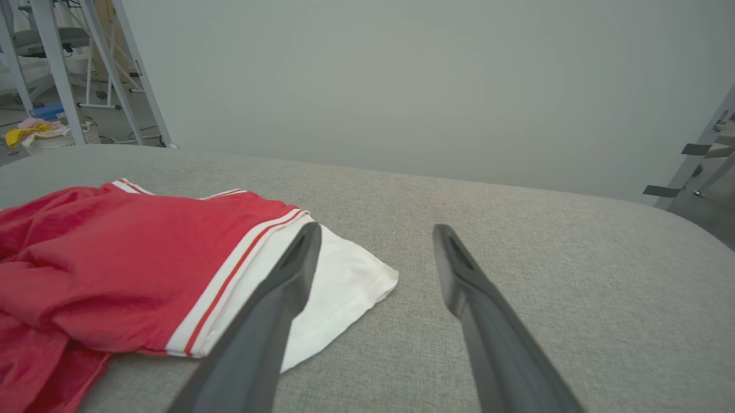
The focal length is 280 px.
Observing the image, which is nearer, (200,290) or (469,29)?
(200,290)

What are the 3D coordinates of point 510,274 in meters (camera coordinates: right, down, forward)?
(0.124, 0.060, 0.239)

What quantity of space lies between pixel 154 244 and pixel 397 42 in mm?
503

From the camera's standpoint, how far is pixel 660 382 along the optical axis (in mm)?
168

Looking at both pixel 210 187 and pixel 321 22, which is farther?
pixel 321 22

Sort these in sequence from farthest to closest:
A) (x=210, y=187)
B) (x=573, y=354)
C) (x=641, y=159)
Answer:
(x=641, y=159) → (x=210, y=187) → (x=573, y=354)

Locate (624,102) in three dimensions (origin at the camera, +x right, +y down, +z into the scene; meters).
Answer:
(0.462, -0.184, 0.482)

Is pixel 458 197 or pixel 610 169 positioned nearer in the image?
pixel 458 197

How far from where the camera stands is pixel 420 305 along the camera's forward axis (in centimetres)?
21.0

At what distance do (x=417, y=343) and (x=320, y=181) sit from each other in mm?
240

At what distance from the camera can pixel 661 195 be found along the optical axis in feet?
1.82

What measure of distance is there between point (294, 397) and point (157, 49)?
797mm

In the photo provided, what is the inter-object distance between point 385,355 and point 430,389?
32 mm

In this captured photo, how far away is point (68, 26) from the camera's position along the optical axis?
6.589 feet

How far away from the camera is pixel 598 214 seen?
0.33 meters

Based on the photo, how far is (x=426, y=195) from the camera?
0.35 meters

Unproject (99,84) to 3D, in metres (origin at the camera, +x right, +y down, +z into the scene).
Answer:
(-2.090, -0.956, 2.116)

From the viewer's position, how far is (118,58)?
7.101 ft

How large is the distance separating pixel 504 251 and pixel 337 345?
0.18 m

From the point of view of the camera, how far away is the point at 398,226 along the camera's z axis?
0.29 metres

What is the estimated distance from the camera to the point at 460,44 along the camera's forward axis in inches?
19.37

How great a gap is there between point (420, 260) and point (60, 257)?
0.25m

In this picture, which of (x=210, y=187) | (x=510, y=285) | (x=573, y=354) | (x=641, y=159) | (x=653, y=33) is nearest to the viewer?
(x=573, y=354)
